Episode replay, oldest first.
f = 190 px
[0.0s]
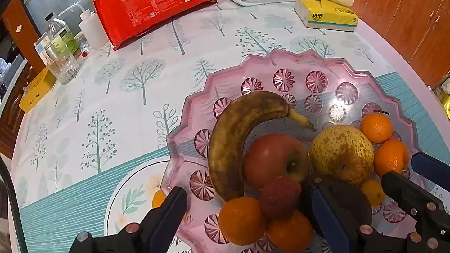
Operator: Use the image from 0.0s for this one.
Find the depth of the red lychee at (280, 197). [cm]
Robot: 13.3 centimeters.
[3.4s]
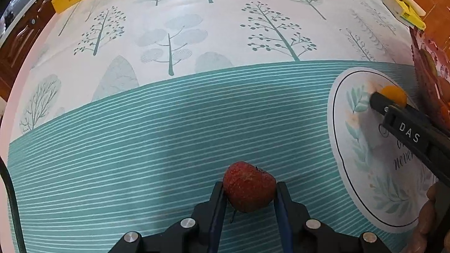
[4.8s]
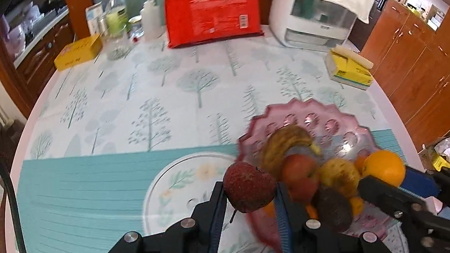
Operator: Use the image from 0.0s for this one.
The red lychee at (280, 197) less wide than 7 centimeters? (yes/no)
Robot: yes
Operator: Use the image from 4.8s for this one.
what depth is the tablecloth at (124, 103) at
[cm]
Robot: 34.3 centimeters or so.
